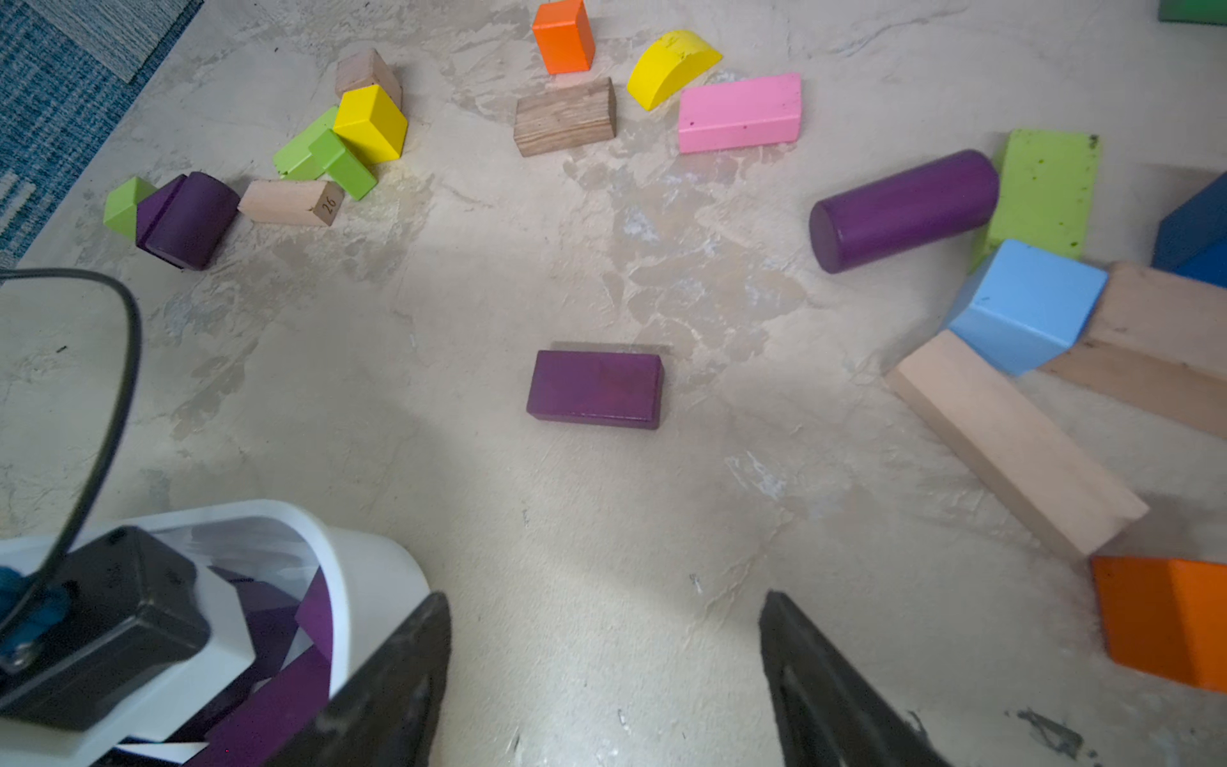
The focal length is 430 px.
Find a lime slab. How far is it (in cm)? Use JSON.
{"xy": [1045, 193], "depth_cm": 16.9}
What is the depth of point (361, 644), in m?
0.135
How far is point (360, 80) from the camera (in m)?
0.290
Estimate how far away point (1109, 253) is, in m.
0.171
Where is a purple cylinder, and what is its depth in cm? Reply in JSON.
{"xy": [902, 209], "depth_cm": 17.0}
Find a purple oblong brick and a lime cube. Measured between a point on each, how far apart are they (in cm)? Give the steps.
Purple oblong brick: pixel (596, 389), depth ≈ 19.2 cm
Lime cube: pixel (126, 202), depth ≈ 31.7 cm
Gap across the image ≈ 37.2 cm
Depth gap = 31.7 − 19.2 = 12.5 cm
Straight-line distance = √(gap across the image² + depth gap²) = √(37.2² + 12.5²) = 39.2 cm
